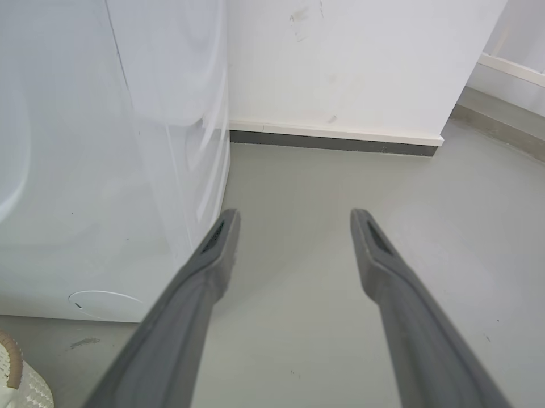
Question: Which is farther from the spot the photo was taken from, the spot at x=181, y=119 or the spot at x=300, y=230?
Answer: the spot at x=300, y=230

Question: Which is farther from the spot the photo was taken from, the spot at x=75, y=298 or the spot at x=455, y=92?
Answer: the spot at x=455, y=92

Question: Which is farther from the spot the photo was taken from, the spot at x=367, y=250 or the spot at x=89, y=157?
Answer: the spot at x=89, y=157

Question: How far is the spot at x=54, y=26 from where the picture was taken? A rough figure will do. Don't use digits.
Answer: sixteen centimetres

